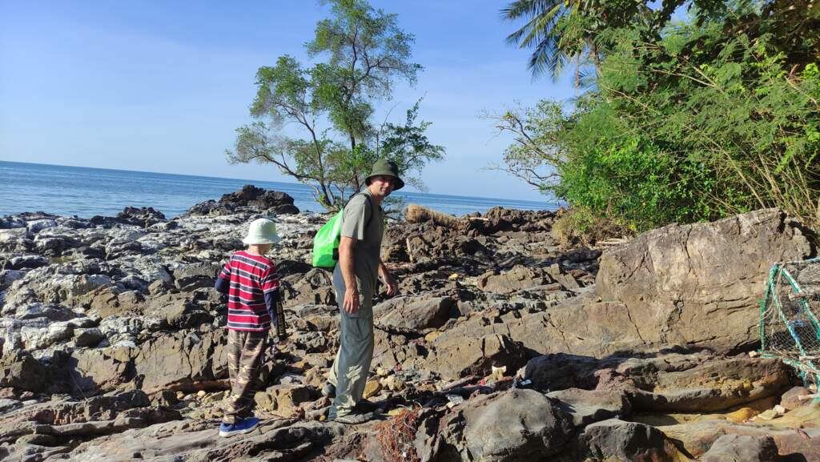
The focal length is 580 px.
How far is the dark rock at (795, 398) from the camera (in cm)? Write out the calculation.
Endpoints: (780, 399), (810, 399)
Physical size: about 23.2 cm
Size in pixels = 810 - 780 = 30 px
Distance = focal length * physical size / size in pixels = 580 * 23.2 / 30 = 448.5 cm
